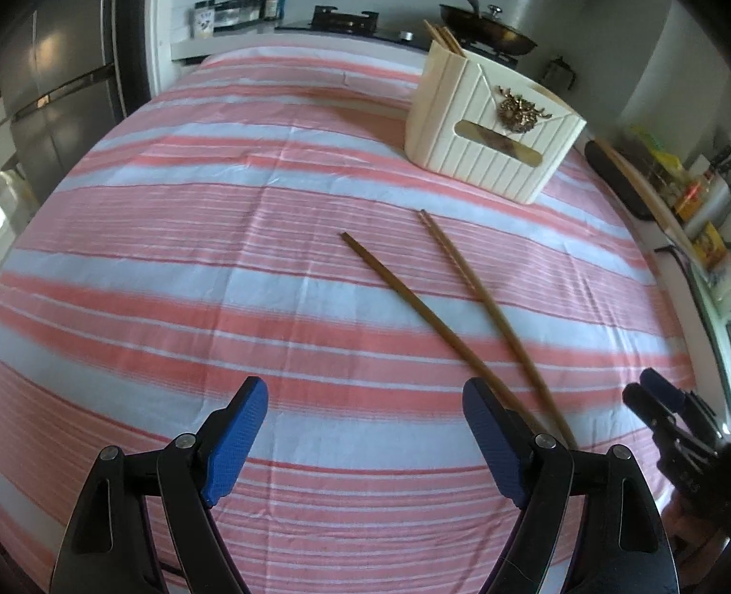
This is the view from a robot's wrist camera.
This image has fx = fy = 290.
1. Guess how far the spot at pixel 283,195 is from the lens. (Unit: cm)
21.2 centimetres.
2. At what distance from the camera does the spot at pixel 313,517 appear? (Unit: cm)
10.7 centimetres.
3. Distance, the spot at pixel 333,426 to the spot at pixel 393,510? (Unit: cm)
5.3 centimetres.
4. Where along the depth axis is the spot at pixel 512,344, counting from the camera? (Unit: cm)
17.8 centimetres.
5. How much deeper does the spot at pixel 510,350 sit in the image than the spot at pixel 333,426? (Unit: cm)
4.3 centimetres.
